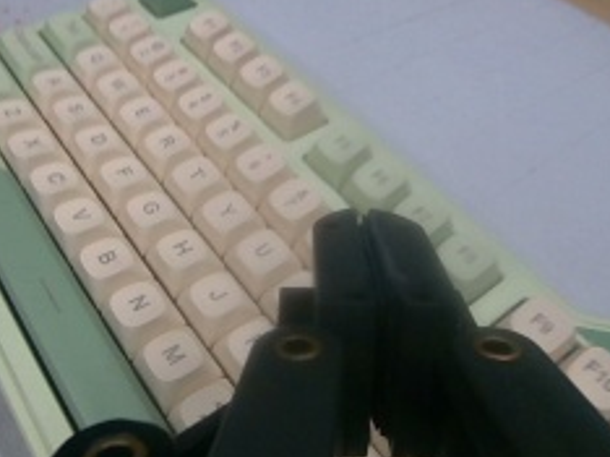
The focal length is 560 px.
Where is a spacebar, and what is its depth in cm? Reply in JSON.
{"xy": [100, 393], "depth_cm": 13.8}
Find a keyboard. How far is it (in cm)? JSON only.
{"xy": [129, 157], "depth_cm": 18.6}
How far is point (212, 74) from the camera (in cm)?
22.0
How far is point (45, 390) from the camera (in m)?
0.144
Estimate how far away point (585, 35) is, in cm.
33.1
